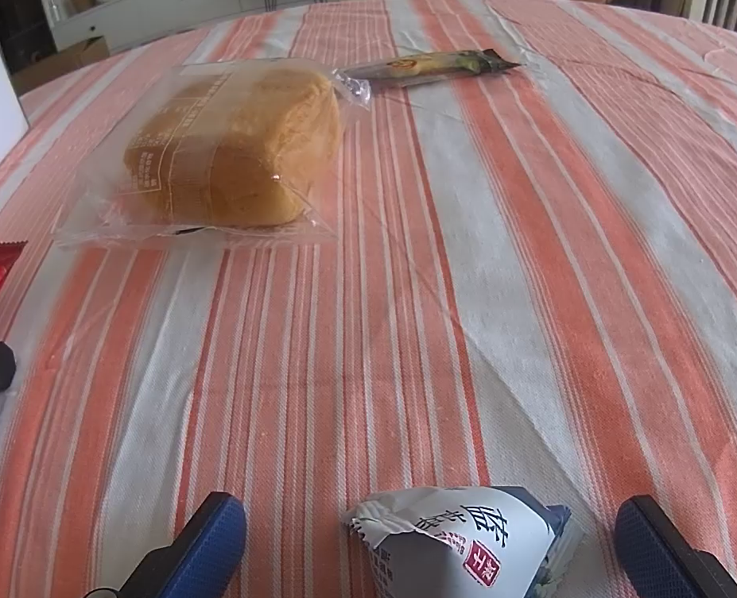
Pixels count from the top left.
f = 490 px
- Please determine whether the striped tablecloth at pixel (669, 277) is closer to the camera than the dark narrow snack packet at pixel (431, 67).
- Yes.
- Please identify which of the bagged yellow bread loaf at pixel (240, 150) and the white-and-blue triangular snack pouch at pixel (463, 595) is nearest the camera.
- The white-and-blue triangular snack pouch sits closer.
- Find the real distance, not the image one, between the striped tablecloth at pixel (669, 277) and the white-and-blue triangular snack pouch at pixel (463, 595). I need it in cm.
- ~14.6 cm
- How far into the scene is the spot at (438, 268), counting from the camera (cm)?
- The depth is 17.1 cm.
